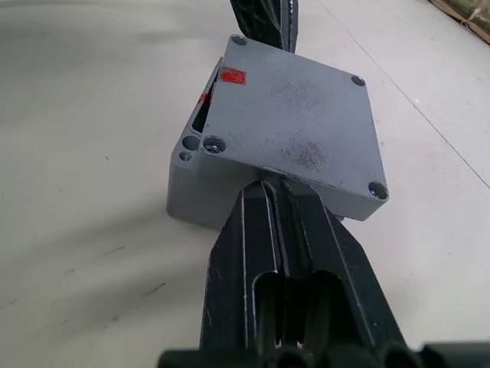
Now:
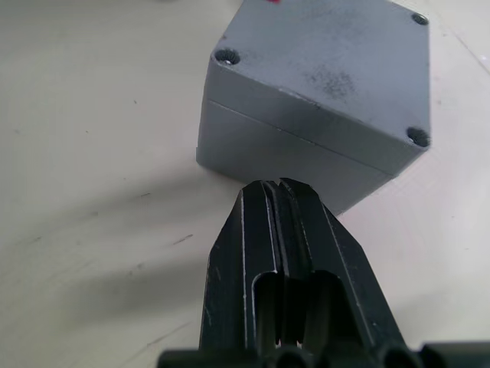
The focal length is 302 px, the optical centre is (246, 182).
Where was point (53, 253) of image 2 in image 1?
[18, 310]
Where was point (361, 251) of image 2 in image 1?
on the gripper
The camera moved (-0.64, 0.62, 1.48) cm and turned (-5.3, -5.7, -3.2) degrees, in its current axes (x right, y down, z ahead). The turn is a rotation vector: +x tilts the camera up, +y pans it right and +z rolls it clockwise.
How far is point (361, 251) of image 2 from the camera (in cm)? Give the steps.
Same point in image 1: it moves with the camera, so can't triangulate
Estimated depth ≈ 7.1 cm
